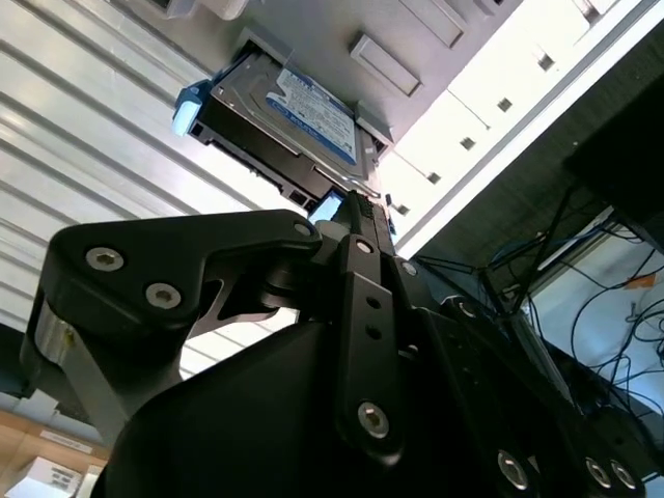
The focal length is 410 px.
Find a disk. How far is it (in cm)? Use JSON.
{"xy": [301, 115], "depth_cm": 22.1}
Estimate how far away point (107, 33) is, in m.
0.297
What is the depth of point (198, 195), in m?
0.368
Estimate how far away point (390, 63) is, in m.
0.292
